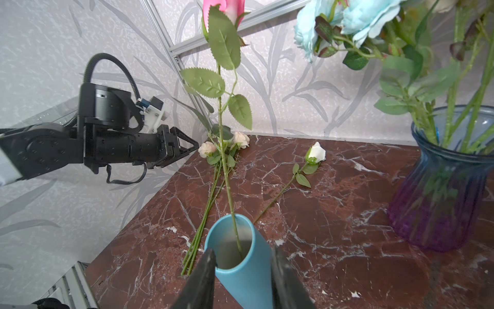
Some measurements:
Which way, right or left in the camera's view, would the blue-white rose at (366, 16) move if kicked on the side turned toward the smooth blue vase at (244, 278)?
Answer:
right
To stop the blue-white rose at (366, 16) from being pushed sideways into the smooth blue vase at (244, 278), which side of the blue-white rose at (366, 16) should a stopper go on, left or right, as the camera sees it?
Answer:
left
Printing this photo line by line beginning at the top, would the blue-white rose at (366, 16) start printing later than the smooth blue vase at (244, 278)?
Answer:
no
